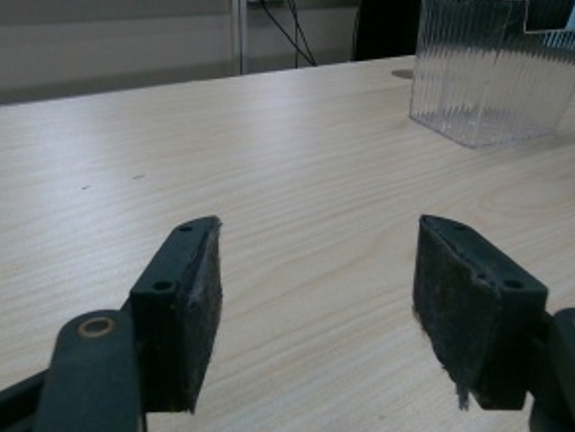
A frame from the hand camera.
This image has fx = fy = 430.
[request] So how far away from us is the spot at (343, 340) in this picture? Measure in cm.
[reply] I'd say 16.7 cm.
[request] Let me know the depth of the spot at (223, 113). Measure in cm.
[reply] It's about 38.3 cm away.
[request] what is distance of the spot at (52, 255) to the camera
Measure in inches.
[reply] 8.1 in or so.
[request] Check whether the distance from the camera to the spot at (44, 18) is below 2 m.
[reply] Yes.
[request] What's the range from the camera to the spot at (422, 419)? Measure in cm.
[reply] I'd say 14.0 cm.
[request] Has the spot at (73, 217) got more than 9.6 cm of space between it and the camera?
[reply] Yes.
